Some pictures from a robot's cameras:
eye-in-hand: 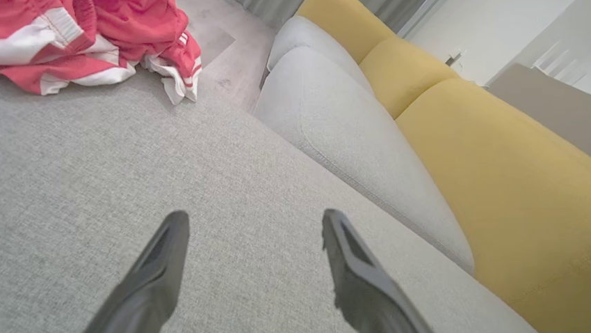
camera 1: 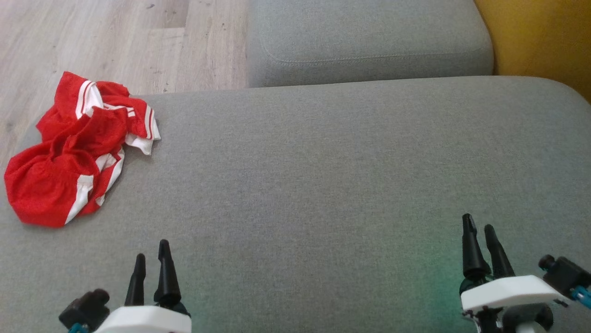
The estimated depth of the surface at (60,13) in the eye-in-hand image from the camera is 0.211 m.
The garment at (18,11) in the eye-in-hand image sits 0.197 m from the camera.
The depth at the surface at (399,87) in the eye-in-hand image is 1.891 m.
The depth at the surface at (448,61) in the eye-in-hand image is 2.378 m.
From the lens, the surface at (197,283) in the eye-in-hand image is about 0.187 m away.
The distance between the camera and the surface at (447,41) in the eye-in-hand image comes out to 2.562 m.
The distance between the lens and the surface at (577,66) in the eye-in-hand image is 1.806 m.
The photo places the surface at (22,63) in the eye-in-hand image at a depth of 0.198 m.
